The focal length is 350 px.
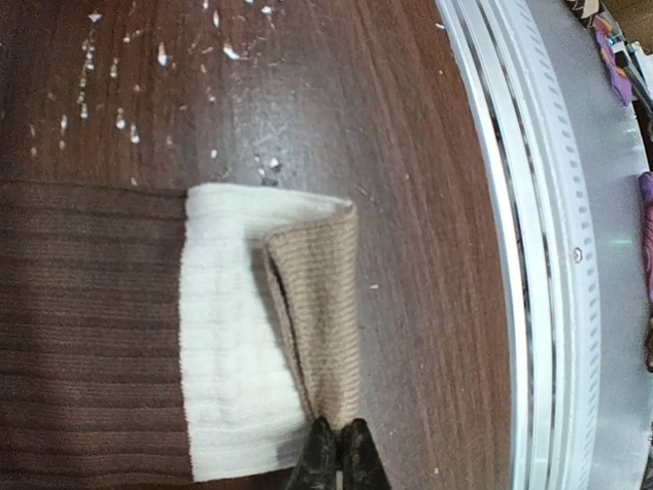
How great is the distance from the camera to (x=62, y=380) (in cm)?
6.5

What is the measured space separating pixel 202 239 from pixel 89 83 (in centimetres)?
5.6

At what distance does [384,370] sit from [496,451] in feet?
0.309

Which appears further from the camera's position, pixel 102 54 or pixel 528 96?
pixel 528 96

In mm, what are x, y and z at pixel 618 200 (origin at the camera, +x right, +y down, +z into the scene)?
(286, -47, 255)

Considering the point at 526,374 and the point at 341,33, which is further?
the point at 526,374

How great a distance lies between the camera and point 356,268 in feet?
0.355

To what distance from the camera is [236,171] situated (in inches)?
3.65

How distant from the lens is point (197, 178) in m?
0.087

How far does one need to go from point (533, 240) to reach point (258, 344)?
0.492 ft

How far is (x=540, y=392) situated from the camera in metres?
0.158

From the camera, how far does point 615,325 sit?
226 mm

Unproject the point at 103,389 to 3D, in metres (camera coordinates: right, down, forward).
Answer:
(-0.056, 0.036, 0.069)

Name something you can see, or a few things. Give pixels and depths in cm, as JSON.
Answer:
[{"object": "cream sock", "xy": [235, 342], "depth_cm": 8.5}, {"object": "glossy dark wood table", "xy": [409, 151], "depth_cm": 12.5}]

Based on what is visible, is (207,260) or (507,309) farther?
(507,309)

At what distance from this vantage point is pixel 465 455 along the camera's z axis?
0.414 feet

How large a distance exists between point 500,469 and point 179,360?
6.55 inches

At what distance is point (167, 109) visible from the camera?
0.084 m
